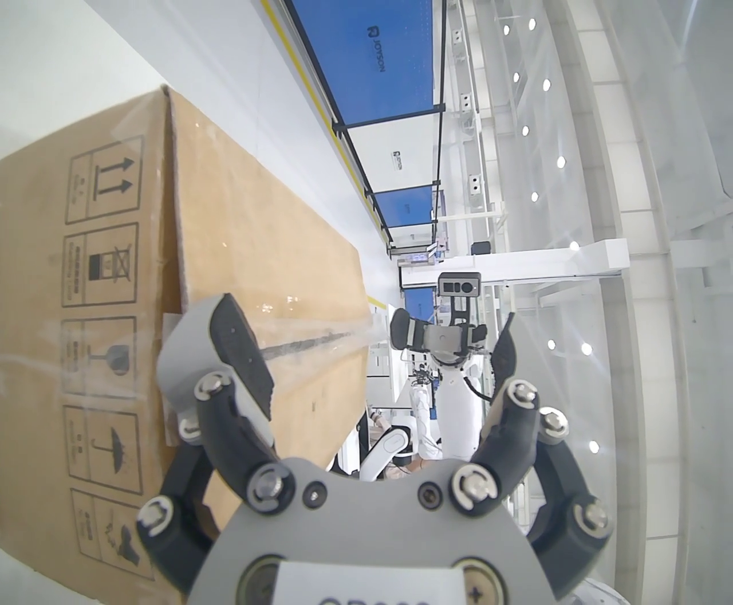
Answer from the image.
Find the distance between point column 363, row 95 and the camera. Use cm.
247.8 centimeters.
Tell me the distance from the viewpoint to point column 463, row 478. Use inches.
2.4 inches.
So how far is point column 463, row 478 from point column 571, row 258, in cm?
572.9 centimeters.
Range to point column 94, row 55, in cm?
20.3 centimeters.
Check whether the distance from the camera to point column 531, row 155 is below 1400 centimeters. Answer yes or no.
Yes.
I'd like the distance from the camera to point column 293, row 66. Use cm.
196.5 centimeters.
